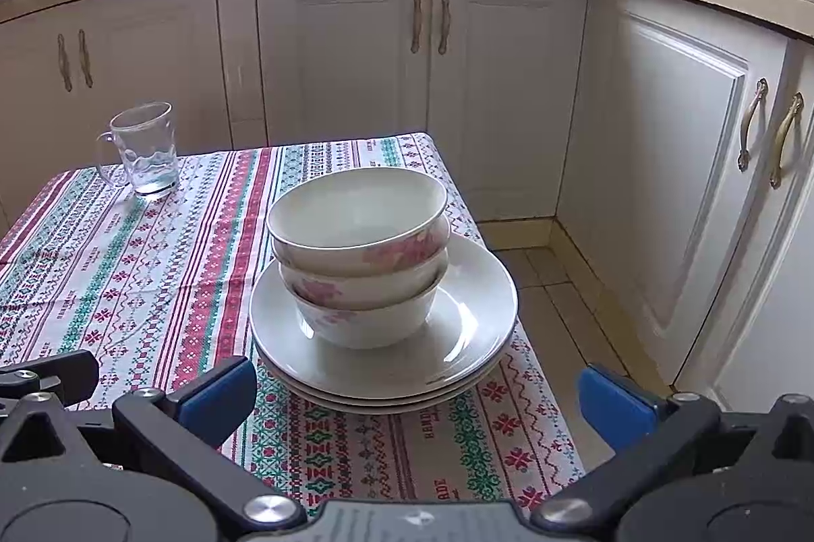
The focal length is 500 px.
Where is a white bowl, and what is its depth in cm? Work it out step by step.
Position in the image: (334, 292)
Endpoints: (289, 288), (434, 276)
Apparent span = √((434 − 289)² + (288 − 276)²) = 145 px
Real span ≈ 8.5 cm
Distance = focal length × real span ÷ apparent span = 500 × 8.5 ÷ 145 = 29.3 cm
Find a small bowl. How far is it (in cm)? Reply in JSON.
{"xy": [353, 328], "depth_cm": 29.7}
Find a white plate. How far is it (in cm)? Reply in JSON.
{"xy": [469, 325], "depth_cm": 34.0}
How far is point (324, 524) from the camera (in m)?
0.051
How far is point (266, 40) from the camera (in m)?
1.001
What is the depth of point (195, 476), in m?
0.060
